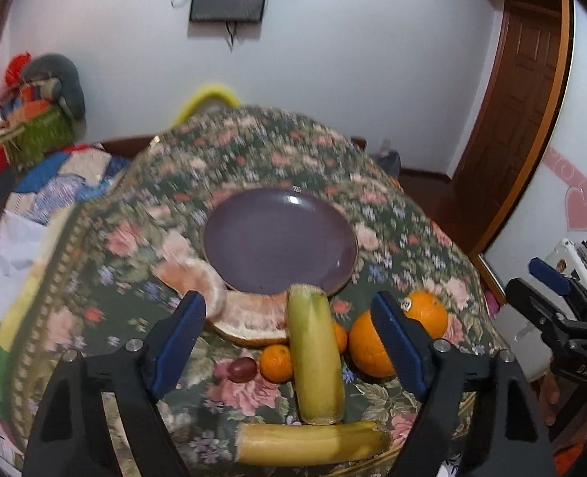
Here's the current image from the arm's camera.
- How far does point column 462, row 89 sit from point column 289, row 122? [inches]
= 74.1
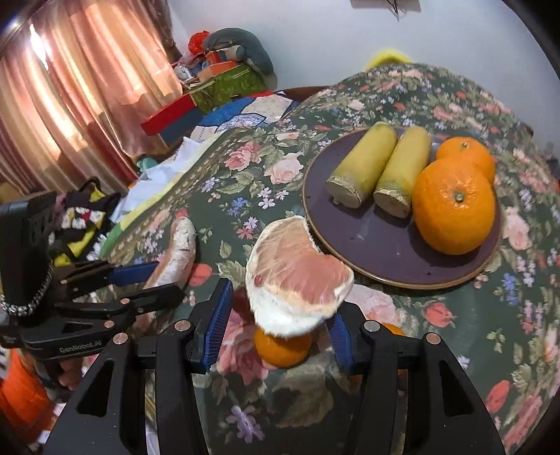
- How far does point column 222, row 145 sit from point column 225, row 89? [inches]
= 47.4
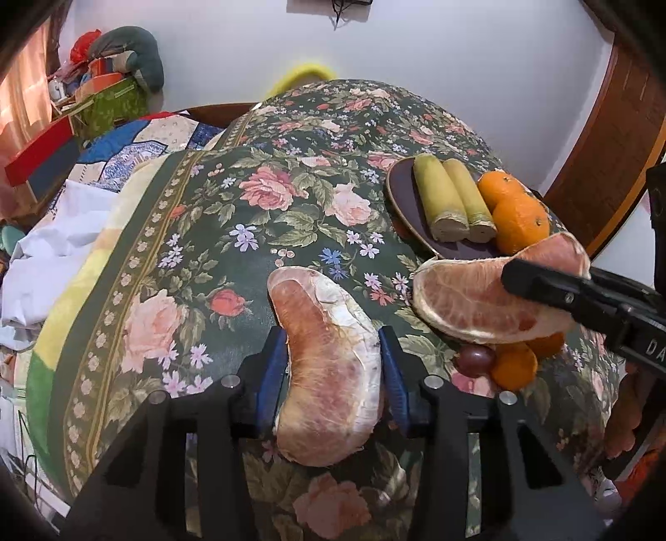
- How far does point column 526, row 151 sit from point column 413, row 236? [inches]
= 84.0
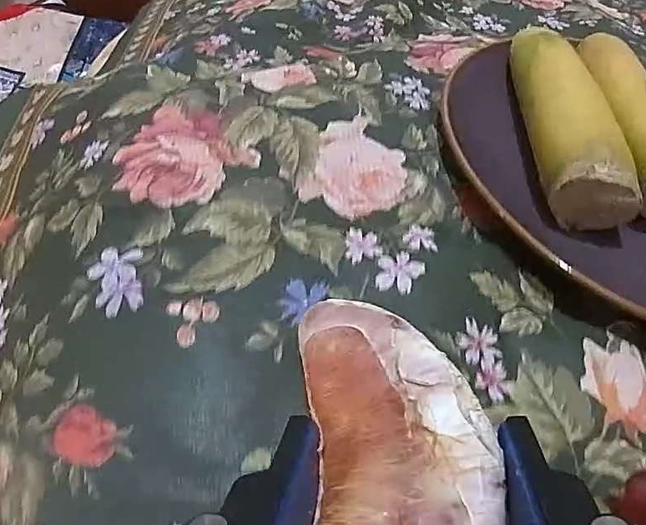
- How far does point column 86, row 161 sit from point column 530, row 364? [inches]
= 7.2
